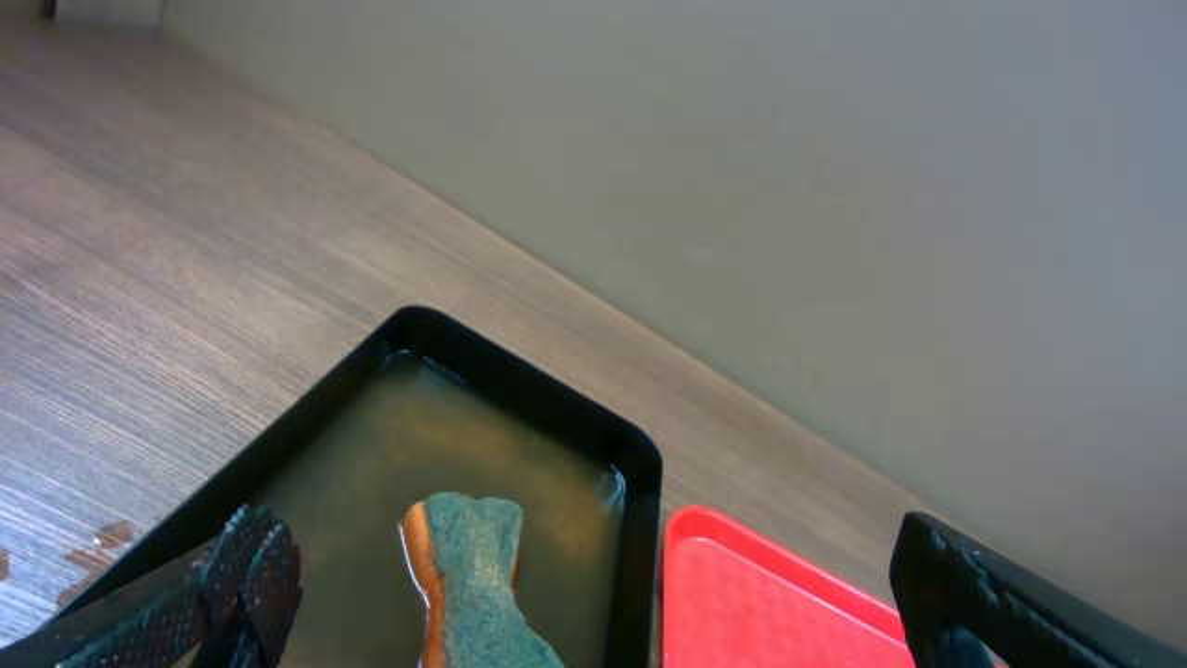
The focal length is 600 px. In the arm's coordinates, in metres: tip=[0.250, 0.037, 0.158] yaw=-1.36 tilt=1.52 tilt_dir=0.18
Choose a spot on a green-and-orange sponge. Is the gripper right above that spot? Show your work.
Green-and-orange sponge: at (479, 576)
Going straight down, the gripper lands: below the picture
Gap right in the picture ≈ 0.027 m
Gap up in the picture ≈ 0.103 m
Picture right, in the arm's axes = (cos(yaw), sin(yaw)) = (cos(-1.36), sin(-1.36)) = (0.209, -0.978)
Picture up, in the arm's axes = (-sin(yaw), cos(yaw)) = (0.978, 0.209)
Move = gap right × picture right + gap up × picture up = 0.027 × (0.209, -0.978) + 0.103 × (0.978, 0.209) = (0.106, -0.005) m
Goal = tip + move = (0.250, 0.037) + (0.106, -0.005) = (0.356, 0.032) m
Length of the move = √(0.106² + (-0.005)²) = 0.106 m
Lined up (within 0.02 m)? 0.106 ≥ 0.02, so no
